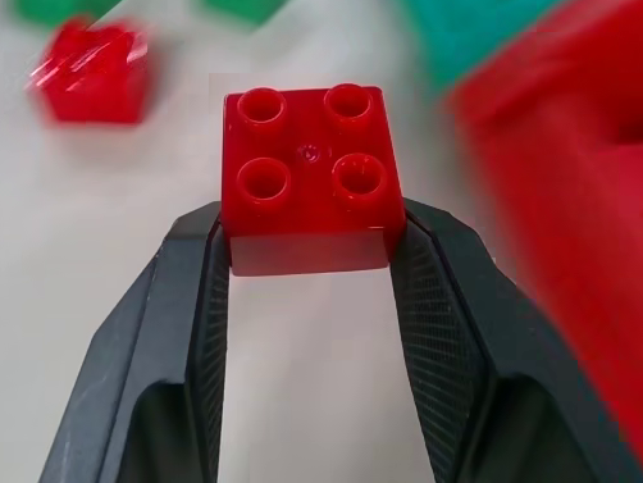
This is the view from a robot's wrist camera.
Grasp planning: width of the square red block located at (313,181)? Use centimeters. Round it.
3 cm

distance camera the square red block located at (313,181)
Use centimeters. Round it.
9 cm

